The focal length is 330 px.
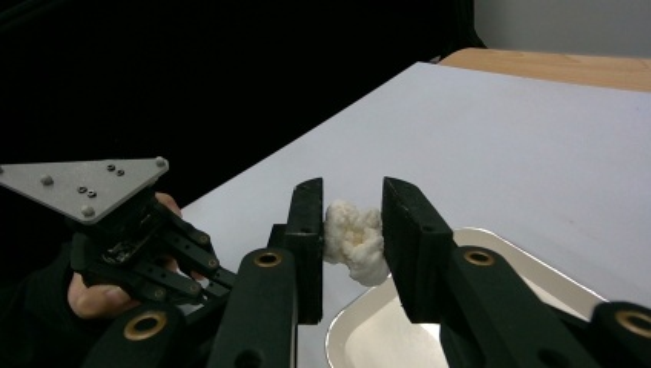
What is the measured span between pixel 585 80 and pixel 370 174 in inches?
10.34

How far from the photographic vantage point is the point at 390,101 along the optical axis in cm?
50.9

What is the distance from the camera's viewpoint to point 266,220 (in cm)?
40.0

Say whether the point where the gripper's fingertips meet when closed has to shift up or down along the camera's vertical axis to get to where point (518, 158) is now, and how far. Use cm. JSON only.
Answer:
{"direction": "up", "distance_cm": 3.0}

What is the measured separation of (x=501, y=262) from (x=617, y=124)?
0.327 m

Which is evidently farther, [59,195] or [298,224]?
[59,195]

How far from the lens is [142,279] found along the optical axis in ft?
0.756

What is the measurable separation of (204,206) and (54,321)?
228mm

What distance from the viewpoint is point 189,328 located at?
0.200 feet

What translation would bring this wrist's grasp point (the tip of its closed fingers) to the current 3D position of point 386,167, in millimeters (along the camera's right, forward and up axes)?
(62, 274, 25)

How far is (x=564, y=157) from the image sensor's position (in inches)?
11.49

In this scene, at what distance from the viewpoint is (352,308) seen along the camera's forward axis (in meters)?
0.248

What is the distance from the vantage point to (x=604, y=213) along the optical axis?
23.8cm

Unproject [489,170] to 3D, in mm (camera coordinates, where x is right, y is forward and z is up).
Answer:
(156, 317, 12)

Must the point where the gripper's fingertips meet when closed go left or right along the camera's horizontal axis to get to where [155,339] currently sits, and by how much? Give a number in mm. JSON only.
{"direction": "left", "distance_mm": 36}

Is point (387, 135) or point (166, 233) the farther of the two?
point (387, 135)

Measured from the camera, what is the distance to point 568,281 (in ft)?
0.654

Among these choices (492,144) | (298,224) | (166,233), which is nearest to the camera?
(298,224)

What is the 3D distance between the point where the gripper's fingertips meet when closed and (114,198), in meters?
0.163

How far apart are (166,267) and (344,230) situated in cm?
20.7

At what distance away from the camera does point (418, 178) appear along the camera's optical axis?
1.148 feet

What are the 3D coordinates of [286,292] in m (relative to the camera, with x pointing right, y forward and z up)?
(-0.007, 0.060, -0.020)

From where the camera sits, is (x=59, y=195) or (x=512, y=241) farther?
(x=512, y=241)

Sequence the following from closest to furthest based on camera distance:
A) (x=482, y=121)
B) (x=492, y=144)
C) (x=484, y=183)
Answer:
(x=484, y=183) → (x=492, y=144) → (x=482, y=121)

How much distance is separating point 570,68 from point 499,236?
0.975 ft

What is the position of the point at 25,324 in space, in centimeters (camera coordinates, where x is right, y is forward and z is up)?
(-26.2, 29.1, -12.3)

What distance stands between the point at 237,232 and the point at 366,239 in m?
0.342
